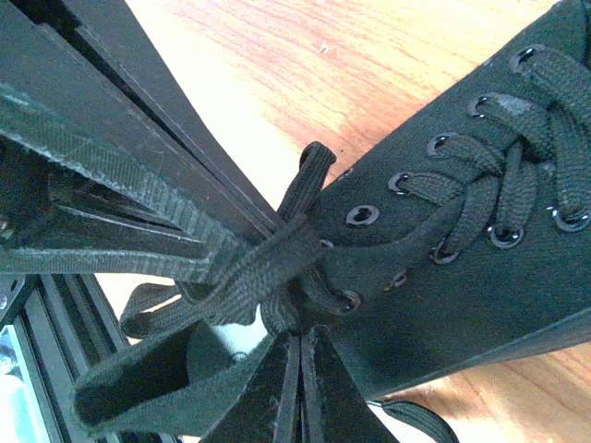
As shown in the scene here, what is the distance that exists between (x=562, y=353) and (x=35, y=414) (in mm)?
315

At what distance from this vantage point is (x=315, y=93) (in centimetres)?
18.7

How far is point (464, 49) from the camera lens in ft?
0.50

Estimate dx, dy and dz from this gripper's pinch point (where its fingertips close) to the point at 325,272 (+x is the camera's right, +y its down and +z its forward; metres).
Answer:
(0.006, -0.021, -0.004)

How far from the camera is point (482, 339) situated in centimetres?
9.7

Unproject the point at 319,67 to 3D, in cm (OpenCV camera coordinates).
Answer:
(1.2, -8.0, 18.9)

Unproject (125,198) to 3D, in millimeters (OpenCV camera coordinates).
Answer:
(-49, -6, 102)

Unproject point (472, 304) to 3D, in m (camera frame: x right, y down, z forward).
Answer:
(0.048, 0.023, 0.098)

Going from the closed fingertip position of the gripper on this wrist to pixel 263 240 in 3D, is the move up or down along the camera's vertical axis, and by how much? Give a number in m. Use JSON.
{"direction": "up", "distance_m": 0.029}

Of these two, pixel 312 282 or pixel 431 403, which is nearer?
pixel 312 282

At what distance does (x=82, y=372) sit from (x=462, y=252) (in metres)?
0.25

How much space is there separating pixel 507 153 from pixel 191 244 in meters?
0.09

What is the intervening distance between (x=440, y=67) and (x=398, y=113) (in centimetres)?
2.6

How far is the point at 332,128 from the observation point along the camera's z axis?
0.18 m

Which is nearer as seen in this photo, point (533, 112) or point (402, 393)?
point (533, 112)

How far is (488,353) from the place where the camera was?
0.318 ft

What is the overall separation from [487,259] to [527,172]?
25mm

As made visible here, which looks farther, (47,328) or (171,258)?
(47,328)

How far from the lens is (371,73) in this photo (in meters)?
0.17

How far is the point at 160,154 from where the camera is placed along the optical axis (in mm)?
71

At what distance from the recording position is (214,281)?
86 mm

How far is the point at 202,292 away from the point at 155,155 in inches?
1.43

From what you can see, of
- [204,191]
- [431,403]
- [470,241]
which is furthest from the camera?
[431,403]

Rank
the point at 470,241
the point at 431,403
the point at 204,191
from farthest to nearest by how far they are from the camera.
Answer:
the point at 431,403
the point at 470,241
the point at 204,191

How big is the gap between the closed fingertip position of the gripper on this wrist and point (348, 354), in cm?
2.3

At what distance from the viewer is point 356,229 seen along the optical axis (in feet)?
0.34

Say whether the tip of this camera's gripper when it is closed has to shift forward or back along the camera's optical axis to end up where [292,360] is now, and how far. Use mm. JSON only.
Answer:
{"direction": "back", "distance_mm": 20}
